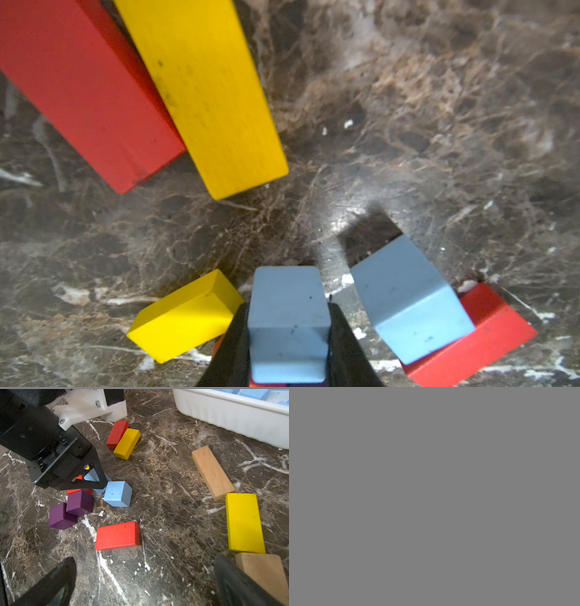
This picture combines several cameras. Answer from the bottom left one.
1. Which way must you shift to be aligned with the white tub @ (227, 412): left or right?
Right.
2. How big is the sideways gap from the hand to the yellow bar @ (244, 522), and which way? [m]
Right by 0.108m.
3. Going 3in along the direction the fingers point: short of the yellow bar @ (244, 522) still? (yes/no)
No.
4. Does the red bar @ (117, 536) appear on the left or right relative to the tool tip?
Left.
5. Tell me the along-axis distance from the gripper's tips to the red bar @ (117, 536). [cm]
8.1cm.
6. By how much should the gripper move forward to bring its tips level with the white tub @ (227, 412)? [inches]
6.0in.
